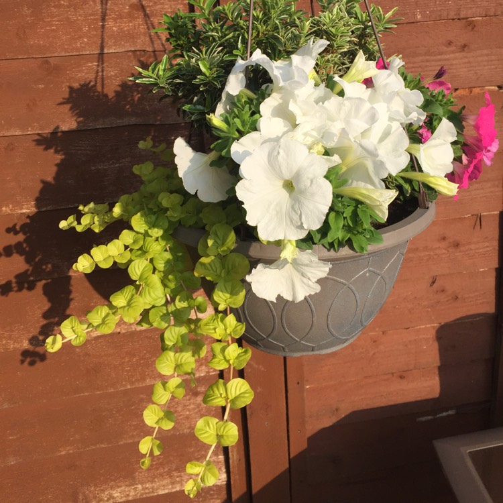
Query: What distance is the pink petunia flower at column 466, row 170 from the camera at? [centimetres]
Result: around 94.8 centimetres
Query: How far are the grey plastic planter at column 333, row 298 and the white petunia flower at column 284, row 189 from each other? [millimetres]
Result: around 174 millimetres
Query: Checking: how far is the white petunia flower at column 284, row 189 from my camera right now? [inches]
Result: around 31.4 inches
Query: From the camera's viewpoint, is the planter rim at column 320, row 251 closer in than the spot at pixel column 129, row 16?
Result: yes
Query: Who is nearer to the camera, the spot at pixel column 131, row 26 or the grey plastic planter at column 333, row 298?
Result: the grey plastic planter at column 333, row 298
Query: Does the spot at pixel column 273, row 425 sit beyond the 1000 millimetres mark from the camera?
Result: yes
